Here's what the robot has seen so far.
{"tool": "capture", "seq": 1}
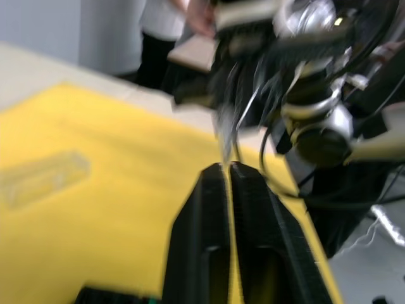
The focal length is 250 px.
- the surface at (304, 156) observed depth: 332 mm
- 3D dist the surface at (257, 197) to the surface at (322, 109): 257 mm
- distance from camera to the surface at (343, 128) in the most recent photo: 299 mm
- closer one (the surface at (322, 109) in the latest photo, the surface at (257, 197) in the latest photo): the surface at (257, 197) in the latest photo
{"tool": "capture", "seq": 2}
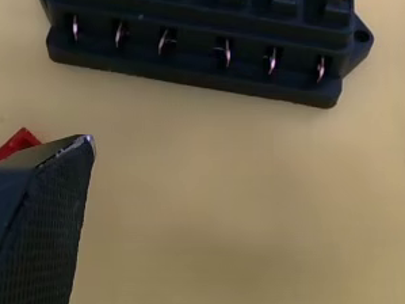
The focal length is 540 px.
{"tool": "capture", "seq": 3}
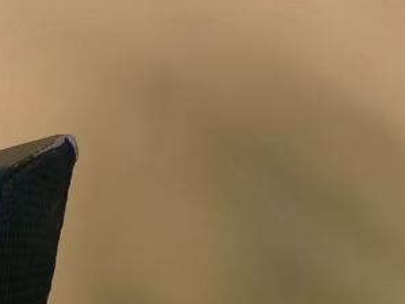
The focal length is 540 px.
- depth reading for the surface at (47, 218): 89 mm
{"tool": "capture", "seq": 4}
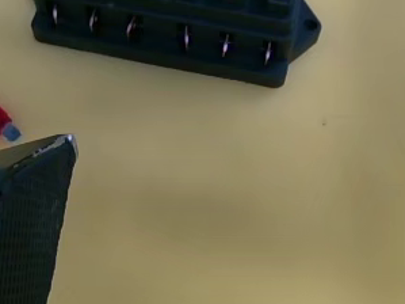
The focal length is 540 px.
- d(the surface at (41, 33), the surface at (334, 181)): 116 mm
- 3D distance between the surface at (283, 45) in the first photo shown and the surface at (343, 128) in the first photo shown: 203 mm
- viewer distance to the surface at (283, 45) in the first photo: 142 mm
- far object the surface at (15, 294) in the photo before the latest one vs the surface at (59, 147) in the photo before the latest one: the surface at (59, 147) in the photo before the latest one
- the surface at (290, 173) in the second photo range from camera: 165 mm
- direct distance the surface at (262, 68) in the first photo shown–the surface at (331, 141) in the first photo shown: 206 mm
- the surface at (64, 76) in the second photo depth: 181 mm
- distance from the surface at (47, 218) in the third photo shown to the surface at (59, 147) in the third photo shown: 14 mm
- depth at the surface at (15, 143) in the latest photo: 179 mm
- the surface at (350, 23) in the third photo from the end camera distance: 158 mm
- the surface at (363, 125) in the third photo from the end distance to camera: 174 mm
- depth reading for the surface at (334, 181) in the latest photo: 177 mm
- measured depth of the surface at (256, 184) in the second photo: 162 mm
